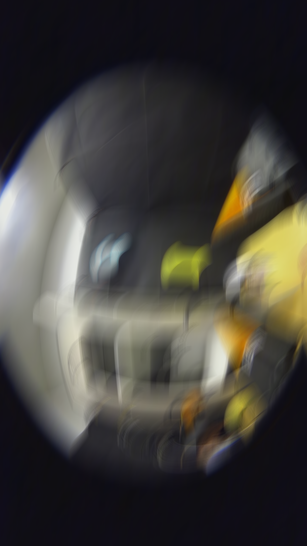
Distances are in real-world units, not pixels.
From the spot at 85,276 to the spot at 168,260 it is forty-four centimetres.
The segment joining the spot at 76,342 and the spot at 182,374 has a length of twenty-nine centimetres.
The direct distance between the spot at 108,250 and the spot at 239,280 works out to fifty-seven centimetres.
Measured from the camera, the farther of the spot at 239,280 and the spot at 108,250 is the spot at 108,250.
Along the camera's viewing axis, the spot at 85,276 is fifty-seven centimetres out.
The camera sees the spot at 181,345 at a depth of twenty-nine centimetres.
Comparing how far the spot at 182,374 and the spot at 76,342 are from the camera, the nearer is the spot at 76,342.
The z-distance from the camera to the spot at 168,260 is fifty-seven centimetres.
